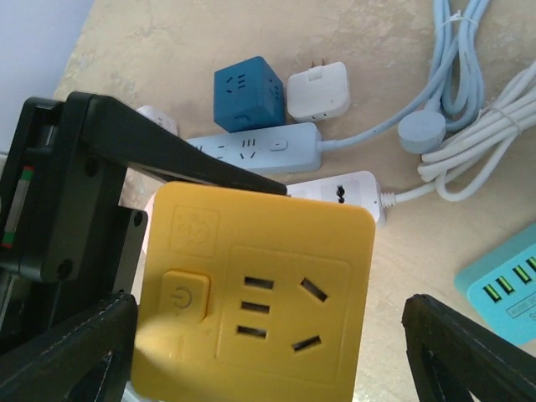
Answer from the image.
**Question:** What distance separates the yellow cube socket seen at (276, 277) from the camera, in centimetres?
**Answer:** That's 8.3 cm.

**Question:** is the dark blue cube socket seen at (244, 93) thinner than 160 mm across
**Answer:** yes

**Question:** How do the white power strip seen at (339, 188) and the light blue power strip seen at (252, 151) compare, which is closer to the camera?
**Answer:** The white power strip sits closer.

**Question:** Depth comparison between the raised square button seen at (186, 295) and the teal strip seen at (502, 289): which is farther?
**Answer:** It's the teal strip.

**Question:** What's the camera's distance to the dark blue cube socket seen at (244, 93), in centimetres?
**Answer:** Roughly 32.5 cm.

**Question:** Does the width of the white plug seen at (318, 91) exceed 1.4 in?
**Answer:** yes

